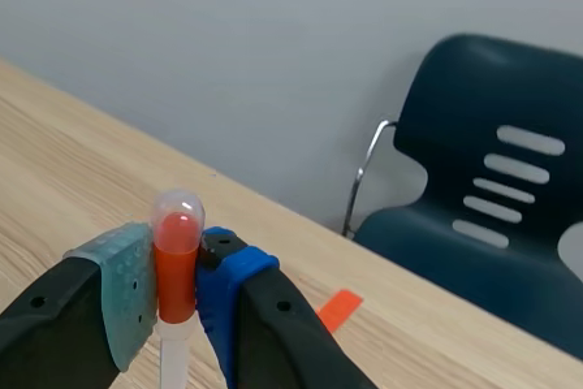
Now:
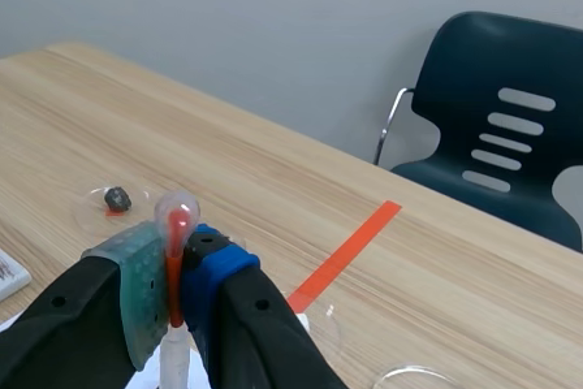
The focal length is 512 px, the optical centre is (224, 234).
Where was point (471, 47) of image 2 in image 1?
[466, 76]
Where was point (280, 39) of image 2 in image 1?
[240, 58]
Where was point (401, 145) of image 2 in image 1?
[382, 185]
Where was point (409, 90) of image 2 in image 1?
[391, 124]
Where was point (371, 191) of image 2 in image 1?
[323, 274]
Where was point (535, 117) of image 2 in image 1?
[540, 162]
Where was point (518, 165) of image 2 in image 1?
[518, 217]
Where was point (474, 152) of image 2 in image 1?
[467, 199]
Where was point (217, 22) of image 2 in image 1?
[167, 35]
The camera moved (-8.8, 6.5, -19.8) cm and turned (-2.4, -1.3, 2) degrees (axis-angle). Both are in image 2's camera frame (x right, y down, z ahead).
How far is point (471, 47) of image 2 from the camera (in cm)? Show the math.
In image 1: (466, 76)
Lens distortion: small
Without the rotation = (466, 76) rotated by (2.4, 1.3, -2) degrees = (478, 41)
Disparity in x = 478 - 471 = 7 px, too small to triangulate
Depth by eye: about 104.5 cm
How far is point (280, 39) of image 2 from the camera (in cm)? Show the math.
In image 1: (240, 58)
Lens distortion: small
Without the rotation = (240, 58) rotated by (2.4, 1.3, -2) degrees = (245, 33)
Disparity in x = 245 - 280 = -35 px
Pixels from centre = 245 - 224 = 21 px
Depth = (focal length * move right - pixels from centre * move ahead) / disparity = (512 * (-8.8) - 21 * (-19.8)) / (-35) = (-4505.6 - (-415.8)) / (-35) = -4089.8 / (-35) = 116.9 cm
